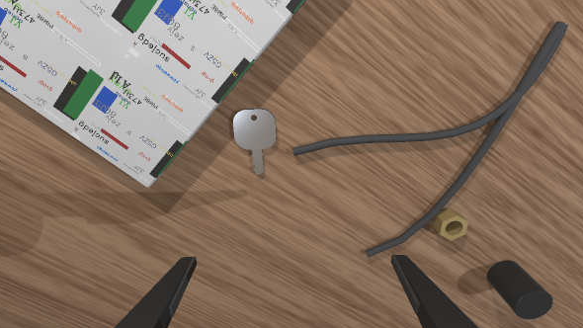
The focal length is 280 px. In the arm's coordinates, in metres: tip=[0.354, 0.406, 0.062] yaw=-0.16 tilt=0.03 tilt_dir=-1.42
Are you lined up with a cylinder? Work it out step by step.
Cylinder: at (519, 289)
Spot straight below the gripper: (291, 178)
Gap right in the picture ≈ 0.167 m
Gap up in the picture ≈ -0.080 m
Picture right, in the arm's axes = (cos(yaw), sin(yaw)) = (cos(-0.16), sin(-0.16)) = (0.987, -0.159)
Picture up, in the arm's axes = (-sin(yaw), cos(yaw)) = (0.159, 0.987)
Move = gap right × picture right + gap up × picture up = 0.167 × (0.987, -0.159) + (-0.080) × (0.159, 0.987) = (0.152, -0.106) m
Goal = tip + move = (0.354, 0.406) + (0.152, -0.106) = (0.506, 0.300) m
Length of the move = √(0.152² + (-0.106)²) = 0.185 m
Lined up (within 0.02 m)? 0.185 ≥ 0.02, so no
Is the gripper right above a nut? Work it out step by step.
Nut: at (453, 228)
Spot straight below the gripper: (291, 178)
Gap right in the picture ≈ 0.123 m
Gap up in the picture ≈ -0.042 m
Picture right, in the arm's axes = (cos(yaw), sin(yaw)) = (cos(-0.16), sin(-0.16)) = (0.987, -0.159)
Picture up, in the arm's axes = (-sin(yaw), cos(yaw)) = (0.159, 0.987)
Move = gap right × picture right + gap up × picture up = 0.123 × (0.987, -0.159) + (-0.042) × (0.159, 0.987) = (0.115, -0.061) m
Goal = tip + move = (0.354, 0.406) + (0.115, -0.061) = (0.469, 0.345) m
Length of the move = √(0.115² + (-0.061)²) = 0.130 m
Lined up (within 0.02 m)? 0.130 ≥ 0.02, so no
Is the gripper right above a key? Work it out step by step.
Key: at (255, 133)
Spot straight below the gripper: (291, 178)
Gap right in the picture ≈ -0.024 m
Gap up in the picture ≈ 0.036 m
Picture right, in the arm's axes = (cos(yaw), sin(yaw)) = (cos(-0.16), sin(-0.16)) = (0.987, -0.159)
Picture up, in the arm's axes = (-sin(yaw), cos(yaw)) = (0.159, 0.987)
Move = gap right × picture right + gap up × picture up = -0.024 × (0.987, -0.159) + 0.036 × (0.159, 0.987) = (-0.018, 0.039) m
Goal = tip + move = (0.354, 0.406) + (-0.018, 0.039) = (0.336, 0.445) m
Length of the move = √((-0.018)² + 0.039²) = 0.043 m
Lined up (within 0.02 m)? 0.043 ≥ 0.02, so no
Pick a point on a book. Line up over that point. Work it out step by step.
Book: at (144, 15)
Spot straight below the gripper: (291, 178)
Gap right in the picture ≈ -0.079 m
Gap up in the picture ≈ 0.107 m
Picture right, in the arm's axes = (cos(yaw), sin(yaw)) = (cos(-0.16), sin(-0.16)) = (0.987, -0.159)
Picture up, in the arm's axes = (-sin(yaw), cos(yaw)) = (0.159, 0.987)
Move = gap right × picture right + gap up × picture up = -0.079 × (0.987, -0.159) + 0.107 × (0.159, 0.987) = (-0.061, 0.118) m
Goal = tip + move = (0.354, 0.406) + (-0.061, 0.118) = (0.293, 0.524) m
Length of the move = √((-0.061)² + 0.118²) = 0.133 m
Lined up to begin with (within 0.02 m)? 0.133 ≥ 0.02, so no
